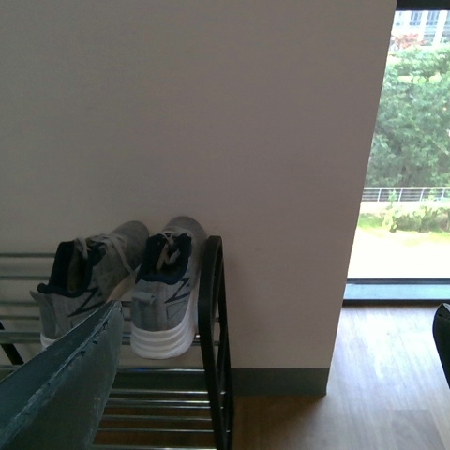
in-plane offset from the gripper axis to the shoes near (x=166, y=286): left by 4.2 inches; down by 8.3 inches
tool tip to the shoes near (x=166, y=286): 14.3 inches
